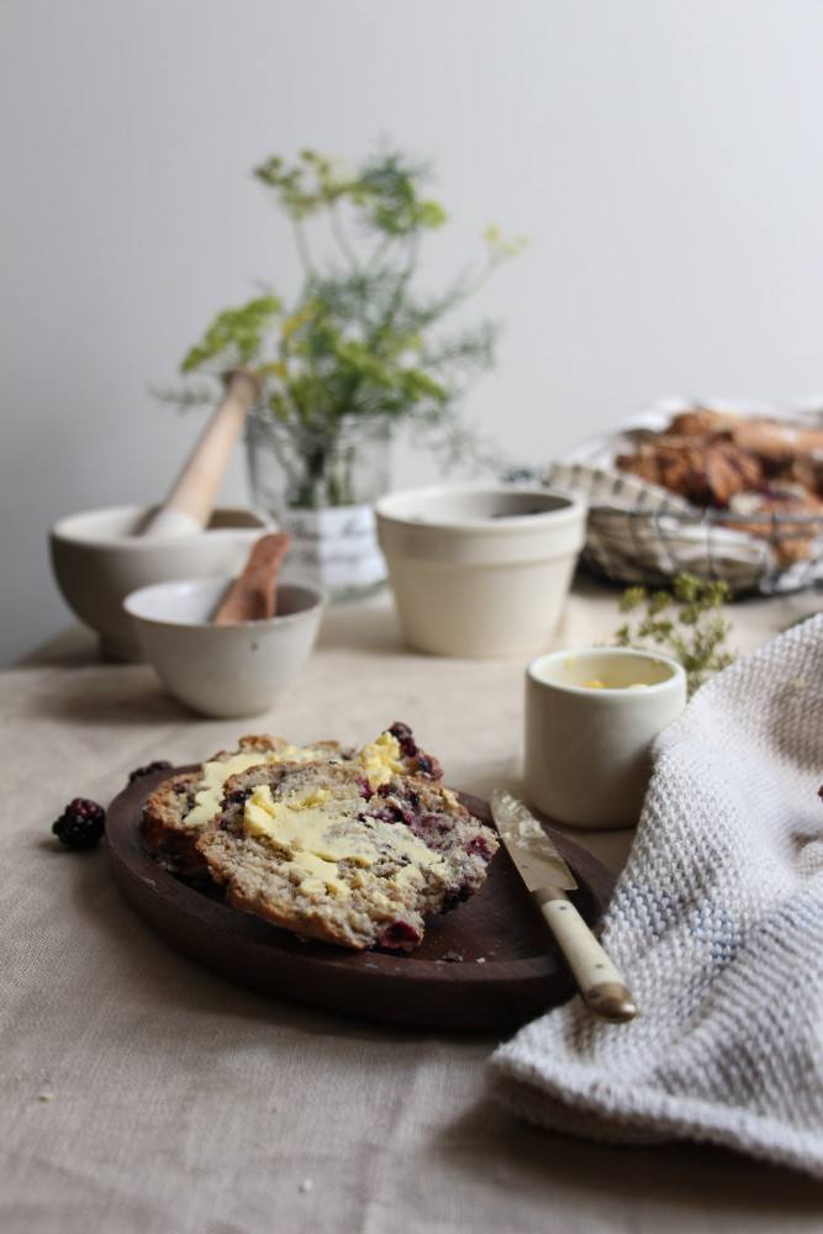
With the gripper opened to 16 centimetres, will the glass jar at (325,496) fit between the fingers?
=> Yes.
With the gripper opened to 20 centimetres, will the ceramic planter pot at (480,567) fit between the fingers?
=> Yes.
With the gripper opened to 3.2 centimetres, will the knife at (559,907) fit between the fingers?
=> Yes.
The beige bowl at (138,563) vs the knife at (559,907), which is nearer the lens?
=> knife
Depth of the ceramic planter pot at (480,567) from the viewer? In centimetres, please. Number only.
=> 84.3
